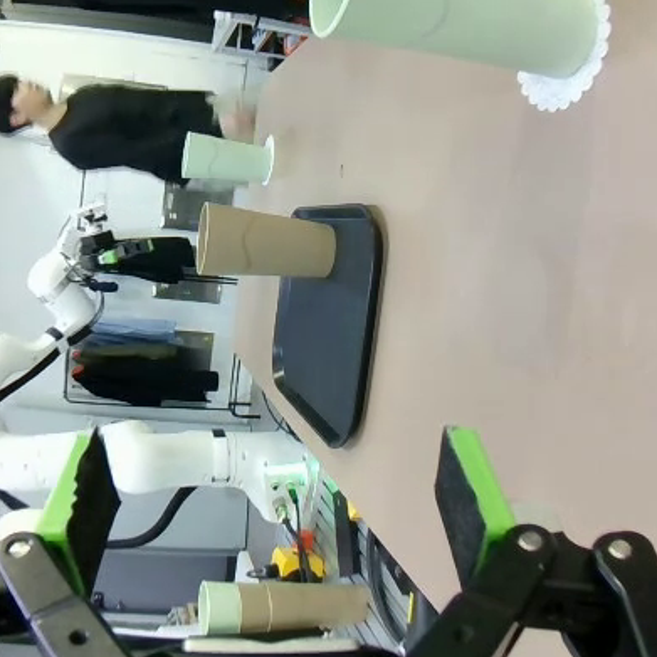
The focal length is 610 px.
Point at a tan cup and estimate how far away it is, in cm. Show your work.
Location: (242, 242)
Edge pixels: (199, 239), (335, 242)
Apparent size = √((335 − 199)² + (242 − 239)²) = 136 px
True size ≈ 16.1 cm
Depth = focal length × true size ÷ apparent size = 610 × 16.1 ÷ 136 = 72.2 cm
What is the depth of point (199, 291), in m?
4.432
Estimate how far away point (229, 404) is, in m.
4.493
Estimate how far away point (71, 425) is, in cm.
427.6
